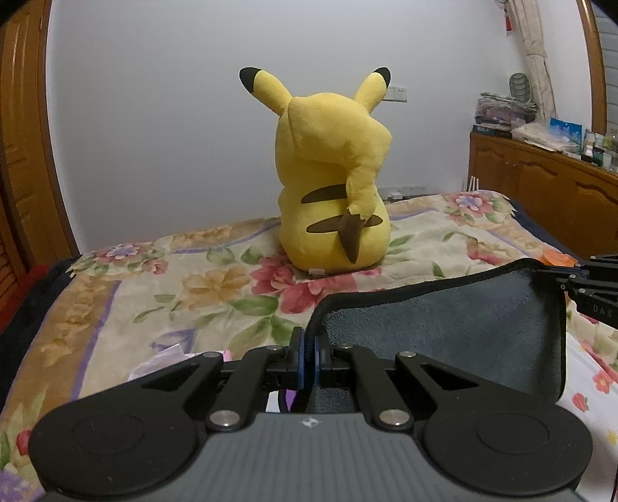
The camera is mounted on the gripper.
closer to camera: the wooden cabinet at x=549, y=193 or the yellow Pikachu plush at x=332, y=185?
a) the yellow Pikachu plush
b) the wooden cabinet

a)

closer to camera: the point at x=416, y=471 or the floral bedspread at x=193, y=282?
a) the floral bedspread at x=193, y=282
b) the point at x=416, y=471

b)

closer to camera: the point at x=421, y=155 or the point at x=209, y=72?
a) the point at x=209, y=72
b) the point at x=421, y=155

a)

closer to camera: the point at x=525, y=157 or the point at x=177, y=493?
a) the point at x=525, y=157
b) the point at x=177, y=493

b)

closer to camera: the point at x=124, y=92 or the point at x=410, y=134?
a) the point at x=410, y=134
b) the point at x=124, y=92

b)

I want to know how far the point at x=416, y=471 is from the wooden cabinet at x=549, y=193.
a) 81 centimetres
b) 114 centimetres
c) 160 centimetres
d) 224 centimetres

c)

